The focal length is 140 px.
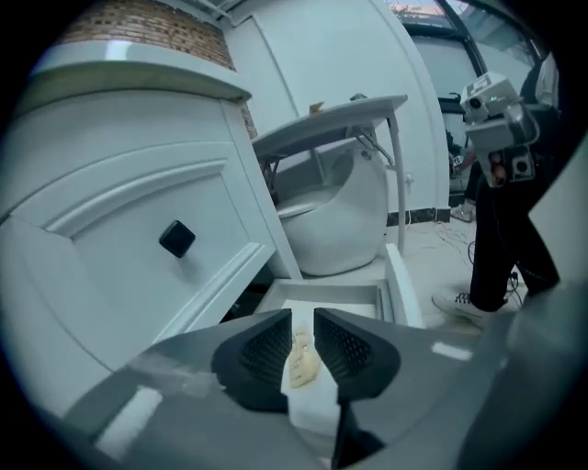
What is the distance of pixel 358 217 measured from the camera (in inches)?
22.26

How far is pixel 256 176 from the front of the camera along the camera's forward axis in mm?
244

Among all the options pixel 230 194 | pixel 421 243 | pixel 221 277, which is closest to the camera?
pixel 221 277

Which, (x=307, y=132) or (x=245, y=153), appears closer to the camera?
(x=245, y=153)

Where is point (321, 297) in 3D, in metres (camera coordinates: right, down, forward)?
(0.054, 0.133, 0.287)

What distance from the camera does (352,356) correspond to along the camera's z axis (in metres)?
0.06

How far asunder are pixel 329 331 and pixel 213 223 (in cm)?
17.2

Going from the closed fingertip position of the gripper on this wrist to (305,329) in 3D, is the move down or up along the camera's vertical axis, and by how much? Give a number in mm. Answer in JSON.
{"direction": "down", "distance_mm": 123}

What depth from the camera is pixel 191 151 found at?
13.1 centimetres

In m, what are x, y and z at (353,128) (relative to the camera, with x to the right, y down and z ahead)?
(0.263, -0.504, 0.515)

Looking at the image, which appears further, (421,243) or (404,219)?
(421,243)

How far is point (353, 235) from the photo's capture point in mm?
592

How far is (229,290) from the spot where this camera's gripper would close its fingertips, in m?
0.11

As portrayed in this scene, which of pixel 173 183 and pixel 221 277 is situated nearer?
pixel 173 183

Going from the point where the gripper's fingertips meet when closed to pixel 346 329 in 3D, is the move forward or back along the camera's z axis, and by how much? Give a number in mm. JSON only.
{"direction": "back", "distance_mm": 42}

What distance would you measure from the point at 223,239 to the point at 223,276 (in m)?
0.05

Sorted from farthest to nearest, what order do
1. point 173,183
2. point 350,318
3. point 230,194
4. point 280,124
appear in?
point 280,124
point 230,194
point 173,183
point 350,318

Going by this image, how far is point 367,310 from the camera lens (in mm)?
236

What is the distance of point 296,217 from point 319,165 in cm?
63.1

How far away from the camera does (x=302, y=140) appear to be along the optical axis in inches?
21.83

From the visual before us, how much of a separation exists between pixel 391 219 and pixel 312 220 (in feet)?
2.44

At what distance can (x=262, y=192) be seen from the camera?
0.844ft

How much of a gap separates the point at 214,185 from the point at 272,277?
252 mm

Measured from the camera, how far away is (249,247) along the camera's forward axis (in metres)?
0.21

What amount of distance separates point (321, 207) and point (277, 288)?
1.225 feet

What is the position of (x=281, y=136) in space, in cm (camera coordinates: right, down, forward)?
(-5.4, -37.2, 44.3)

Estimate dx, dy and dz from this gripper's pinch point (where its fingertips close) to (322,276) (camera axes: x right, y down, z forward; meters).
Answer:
(0.129, 0.157, 0.601)
